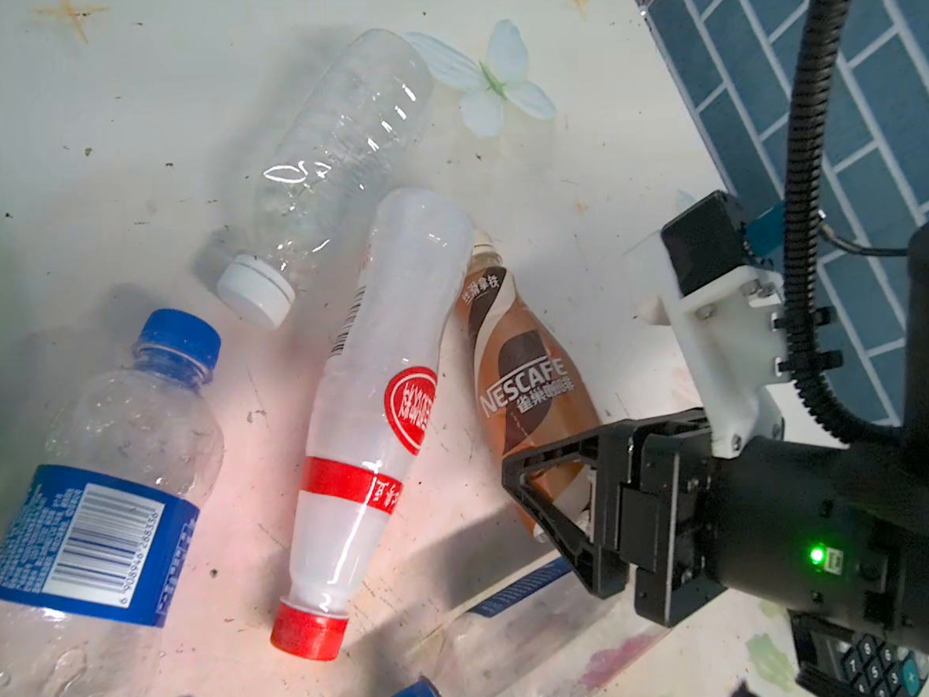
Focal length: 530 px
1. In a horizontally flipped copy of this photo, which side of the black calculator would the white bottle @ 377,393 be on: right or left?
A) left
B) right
B)
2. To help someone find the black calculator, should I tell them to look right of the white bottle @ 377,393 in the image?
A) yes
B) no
A)
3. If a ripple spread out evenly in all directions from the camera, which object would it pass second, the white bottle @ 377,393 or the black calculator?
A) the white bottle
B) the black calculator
B)
